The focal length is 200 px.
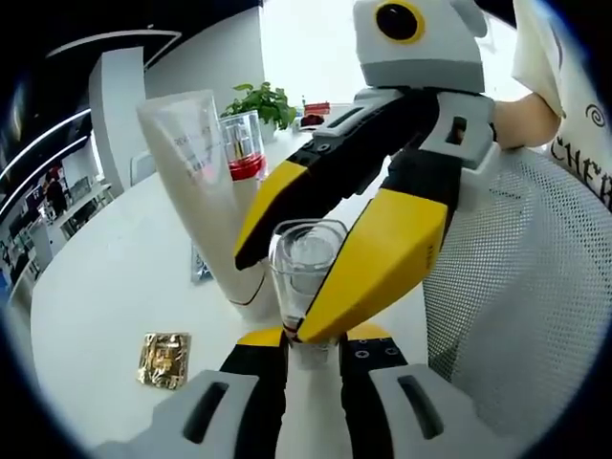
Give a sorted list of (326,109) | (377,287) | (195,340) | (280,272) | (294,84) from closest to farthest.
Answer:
(377,287) → (280,272) → (195,340) → (326,109) → (294,84)

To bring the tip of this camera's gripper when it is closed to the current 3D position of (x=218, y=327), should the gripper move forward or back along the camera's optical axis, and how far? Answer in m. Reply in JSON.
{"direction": "forward", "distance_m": 0.040}

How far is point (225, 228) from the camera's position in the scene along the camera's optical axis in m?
0.118

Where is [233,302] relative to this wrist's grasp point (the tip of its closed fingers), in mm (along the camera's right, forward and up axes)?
(-61, 26, -10)

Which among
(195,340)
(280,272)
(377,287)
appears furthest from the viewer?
(195,340)

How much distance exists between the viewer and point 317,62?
5.707ft

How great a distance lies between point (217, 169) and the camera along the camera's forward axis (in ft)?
0.359

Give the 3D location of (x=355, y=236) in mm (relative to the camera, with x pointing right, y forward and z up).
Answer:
(11, 49, -2)

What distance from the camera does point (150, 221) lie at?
0.365 metres

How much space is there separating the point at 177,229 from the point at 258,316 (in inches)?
10.33

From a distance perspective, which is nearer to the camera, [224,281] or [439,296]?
[224,281]

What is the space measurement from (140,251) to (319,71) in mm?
2445

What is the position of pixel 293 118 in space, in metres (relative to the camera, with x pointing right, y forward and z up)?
(-0.096, 0.981, 0.605)

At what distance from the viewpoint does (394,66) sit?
0.079 metres

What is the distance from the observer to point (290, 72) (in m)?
1.848

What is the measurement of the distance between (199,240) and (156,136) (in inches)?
2.56

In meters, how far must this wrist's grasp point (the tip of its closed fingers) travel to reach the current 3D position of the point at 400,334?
0.092

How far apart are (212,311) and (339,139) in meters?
0.195

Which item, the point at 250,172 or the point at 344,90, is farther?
the point at 344,90

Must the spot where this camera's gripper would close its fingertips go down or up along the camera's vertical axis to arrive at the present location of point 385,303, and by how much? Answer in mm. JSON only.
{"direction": "up", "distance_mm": 30}

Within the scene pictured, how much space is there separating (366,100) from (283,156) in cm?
57.9

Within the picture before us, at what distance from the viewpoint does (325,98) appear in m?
2.002

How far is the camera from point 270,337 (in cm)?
8.8

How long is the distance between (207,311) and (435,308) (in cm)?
23.2

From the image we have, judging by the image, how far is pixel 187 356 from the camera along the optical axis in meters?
0.135

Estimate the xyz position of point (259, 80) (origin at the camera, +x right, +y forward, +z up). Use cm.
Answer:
(-62.5, 192.3, 181.2)
